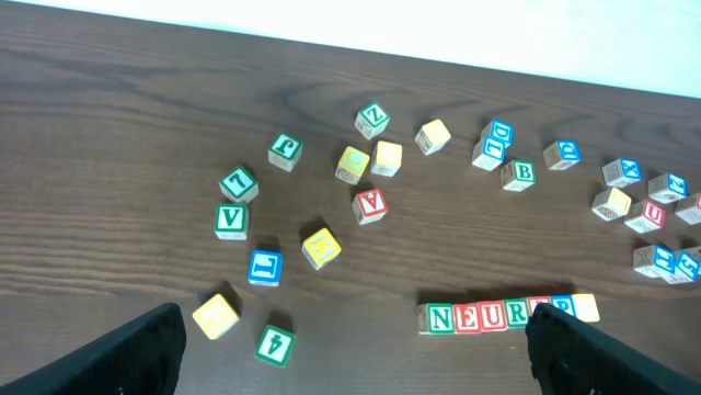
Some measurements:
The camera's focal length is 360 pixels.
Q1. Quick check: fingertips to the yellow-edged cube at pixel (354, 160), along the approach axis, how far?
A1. That'd be 322 millimeters.

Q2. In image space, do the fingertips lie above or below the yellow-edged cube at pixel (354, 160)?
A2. The fingertips appear below the yellow-edged cube at pixel (354, 160) in the shot.

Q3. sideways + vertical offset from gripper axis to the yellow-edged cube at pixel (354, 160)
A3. The gripper should go 1 millimeter right and 73 millimeters down.

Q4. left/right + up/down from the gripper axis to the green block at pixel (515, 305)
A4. The in-plane displacement from the gripper axis to the green block at pixel (515, 305) amounts to 179 millimeters right and 207 millimeters down.

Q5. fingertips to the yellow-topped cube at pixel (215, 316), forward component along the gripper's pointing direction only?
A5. 177 millimeters ahead.

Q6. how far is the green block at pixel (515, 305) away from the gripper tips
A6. Close to 357 millimeters.

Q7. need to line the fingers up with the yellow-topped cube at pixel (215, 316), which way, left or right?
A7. Left, that's it.

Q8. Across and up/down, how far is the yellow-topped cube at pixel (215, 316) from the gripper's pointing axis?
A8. It's 128 millimeters left and 173 millimeters down.

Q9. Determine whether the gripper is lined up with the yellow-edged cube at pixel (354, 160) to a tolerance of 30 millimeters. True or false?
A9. False

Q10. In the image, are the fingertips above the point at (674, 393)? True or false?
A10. True.

